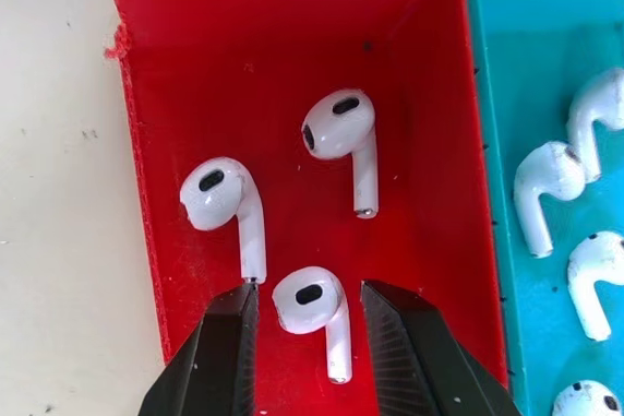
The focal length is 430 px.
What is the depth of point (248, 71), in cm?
12.2
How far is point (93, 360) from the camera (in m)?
0.122
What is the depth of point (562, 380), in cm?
13.5
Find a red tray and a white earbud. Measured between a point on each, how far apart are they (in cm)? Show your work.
Red tray: at (225, 75), depth ≈ 12.1 cm
White earbud: at (218, 192), depth ≈ 11.3 cm
Offset in the image plane ≈ 3.4 cm
Depth offset = 12.1 - 11.3 = 0.8 cm
Distance = sqrt(offset in the image plane^2 + depth offset^2) = sqrt(3.4^2 + 0.8^2) = 3.5 cm
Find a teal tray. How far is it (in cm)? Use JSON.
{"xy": [538, 47], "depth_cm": 13.4}
